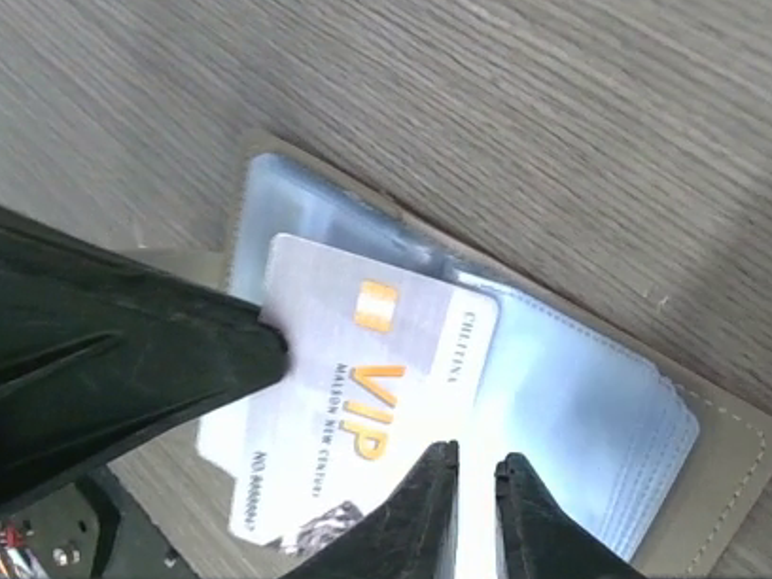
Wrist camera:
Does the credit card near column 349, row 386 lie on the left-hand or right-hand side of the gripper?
left
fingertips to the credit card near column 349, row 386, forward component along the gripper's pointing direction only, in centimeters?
about 3.1 centimetres
